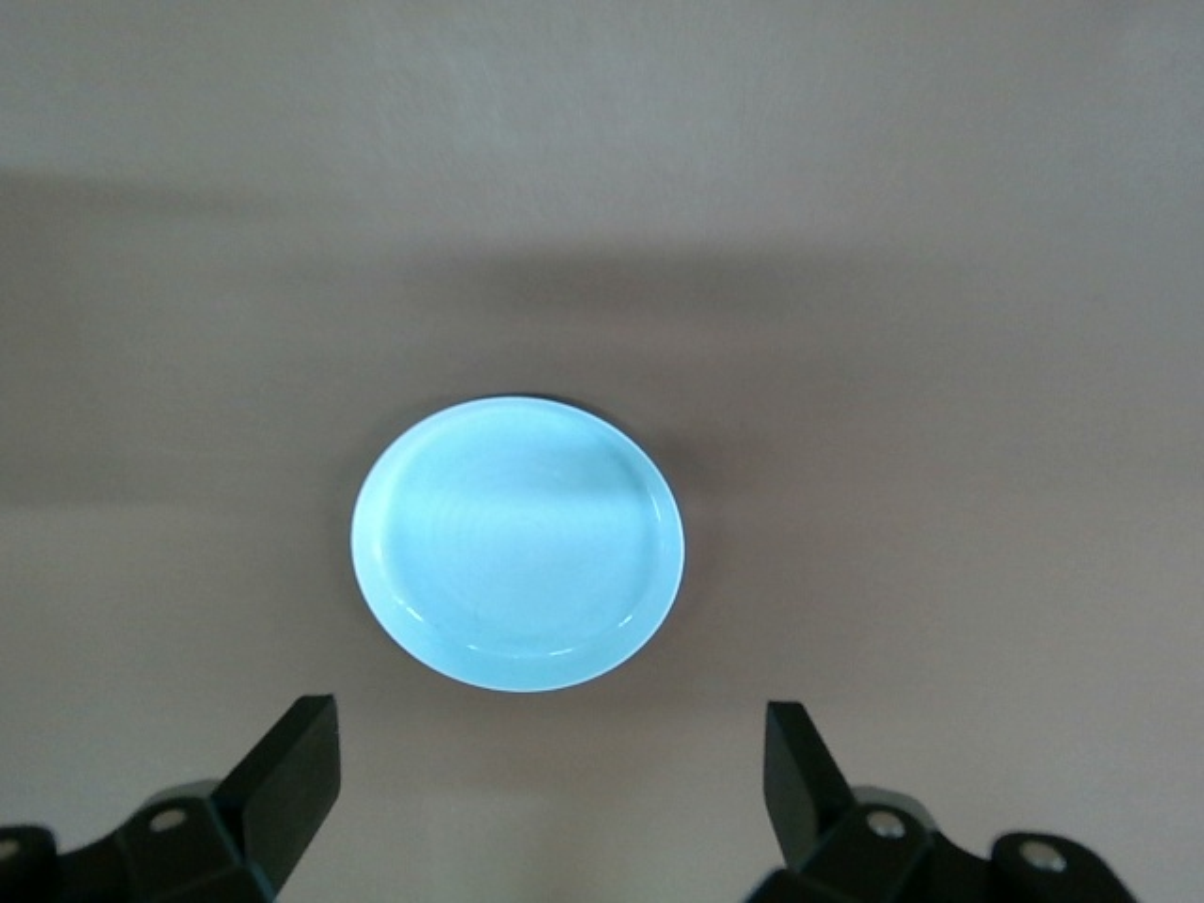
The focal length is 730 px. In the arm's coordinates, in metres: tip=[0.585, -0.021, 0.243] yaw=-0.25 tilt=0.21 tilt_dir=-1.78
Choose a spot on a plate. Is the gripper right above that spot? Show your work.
Plate: at (520, 540)
Spot straight below the gripper: (577, 417)
Gap right in the picture ≈ -0.035 m
Gap up in the picture ≈ -0.076 m
Picture right, in the arm's axes = (cos(yaw), sin(yaw)) = (cos(-0.25), sin(-0.25)) = (0.969, -0.247)
Picture up, in the arm's axes = (-sin(yaw), cos(yaw)) = (0.247, 0.969)
Move = gap right * picture right + gap up * picture up = -0.035 * (0.969, -0.247) + (-0.076) * (0.247, 0.969) = (-0.053, -0.065) m
Goal = tip + move = (0.585, -0.021) + (-0.053, -0.065) = (0.532, -0.086) m
Distance to move = sqrt((-0.053)^2 + (-0.065)^2) = 0.084 m
Lined up (within 0.02 m)? 0.084 >= 0.02, so no
